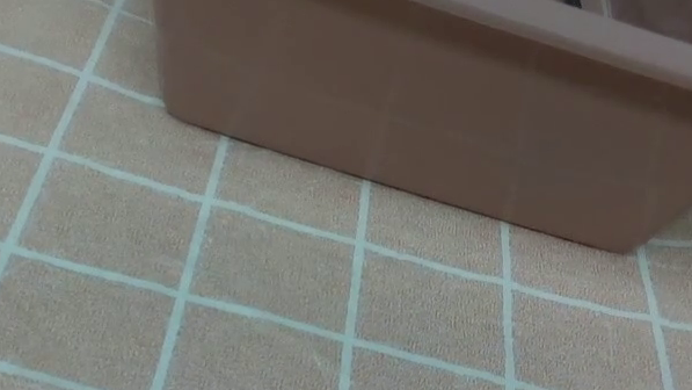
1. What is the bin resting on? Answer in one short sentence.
The bin is resting on a beige surface with a light grid pattern.
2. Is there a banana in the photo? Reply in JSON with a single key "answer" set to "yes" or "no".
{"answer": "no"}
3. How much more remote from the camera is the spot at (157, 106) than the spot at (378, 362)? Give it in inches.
1.9
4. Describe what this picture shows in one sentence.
A brownish plastic bin sits on a beige, fabric-like surface marked with a grid of pale blue-green lines.
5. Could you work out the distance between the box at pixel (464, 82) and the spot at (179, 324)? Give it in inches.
4.0
